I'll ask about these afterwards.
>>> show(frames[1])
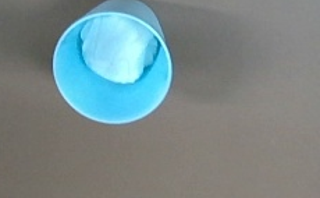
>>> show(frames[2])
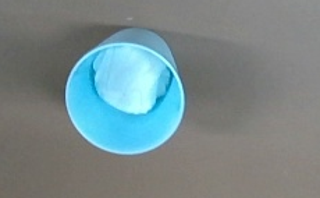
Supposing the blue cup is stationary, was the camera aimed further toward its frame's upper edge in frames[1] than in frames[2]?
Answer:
no
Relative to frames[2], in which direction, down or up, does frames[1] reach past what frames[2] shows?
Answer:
down
